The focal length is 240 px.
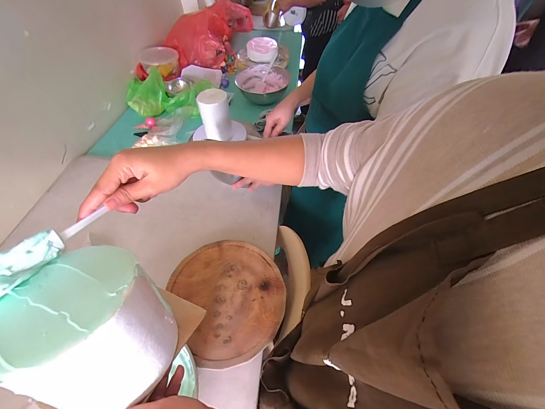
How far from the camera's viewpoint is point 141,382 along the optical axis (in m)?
0.249

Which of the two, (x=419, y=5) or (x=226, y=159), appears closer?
(x=226, y=159)

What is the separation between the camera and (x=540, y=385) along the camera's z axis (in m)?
0.111

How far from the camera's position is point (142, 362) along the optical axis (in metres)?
0.242

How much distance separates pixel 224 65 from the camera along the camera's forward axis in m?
1.230

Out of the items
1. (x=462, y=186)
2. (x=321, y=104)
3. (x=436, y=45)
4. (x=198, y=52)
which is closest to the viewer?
(x=462, y=186)

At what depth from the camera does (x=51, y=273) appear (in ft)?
0.759

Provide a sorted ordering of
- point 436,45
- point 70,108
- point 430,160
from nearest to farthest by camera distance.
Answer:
point 430,160, point 436,45, point 70,108

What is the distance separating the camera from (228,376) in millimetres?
500

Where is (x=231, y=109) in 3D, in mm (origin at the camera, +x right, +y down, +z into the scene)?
(-196, -449, 1126)

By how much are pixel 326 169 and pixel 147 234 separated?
55.0 centimetres

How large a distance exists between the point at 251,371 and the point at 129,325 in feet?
1.256

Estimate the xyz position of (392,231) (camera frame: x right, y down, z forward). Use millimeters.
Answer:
(115, 26, 229)

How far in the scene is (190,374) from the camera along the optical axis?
46.3 centimetres

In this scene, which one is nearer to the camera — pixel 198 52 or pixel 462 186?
pixel 462 186

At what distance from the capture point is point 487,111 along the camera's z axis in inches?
6.77

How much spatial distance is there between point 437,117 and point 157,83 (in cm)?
110.4

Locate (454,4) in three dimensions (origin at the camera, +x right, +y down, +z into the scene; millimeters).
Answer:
(270, -297, 353)

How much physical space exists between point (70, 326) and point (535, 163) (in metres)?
0.350

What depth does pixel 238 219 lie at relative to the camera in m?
0.734

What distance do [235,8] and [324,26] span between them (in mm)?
514

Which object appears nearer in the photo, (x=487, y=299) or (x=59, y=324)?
(x=487, y=299)

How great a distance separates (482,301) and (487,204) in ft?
0.206
